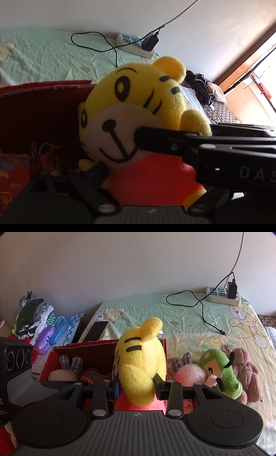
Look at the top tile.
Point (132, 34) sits 24.8 inches from the camera.
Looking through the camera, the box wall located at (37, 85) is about 5.5 inches away.
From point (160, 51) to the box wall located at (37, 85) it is 29.4 inches.
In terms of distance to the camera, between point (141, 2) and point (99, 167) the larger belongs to point (141, 2).
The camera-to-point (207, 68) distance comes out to 44.4 inches.
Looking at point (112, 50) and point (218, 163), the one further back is point (112, 50).
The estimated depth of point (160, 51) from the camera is 31.1 inches.
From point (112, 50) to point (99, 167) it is 19.5 inches.
